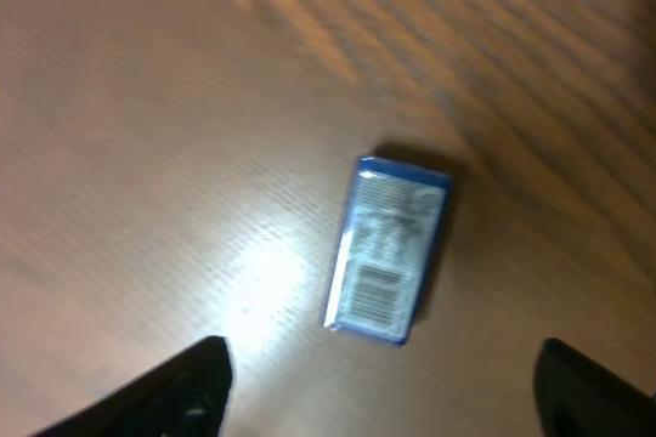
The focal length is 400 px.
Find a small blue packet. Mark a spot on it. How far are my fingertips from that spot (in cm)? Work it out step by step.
Where the fingertips would meet: at (375, 358), depth ≈ 9.5 cm
Small blue packet: at (399, 192), depth ≈ 16.1 cm
Forward = object depth − fingertip depth = 16.1 − 9.5 = 6.6 cm
Right of the fingertips ≈ 0.9 cm
Down from the fingertips ≈ -4.5 cm
Total distance = √(forward² + right² + down²) = √(6.6² + 0.9² + (-4.5)²) = 8.0 cm
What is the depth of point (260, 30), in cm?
18.1
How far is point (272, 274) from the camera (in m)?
0.20
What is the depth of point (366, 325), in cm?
17.2
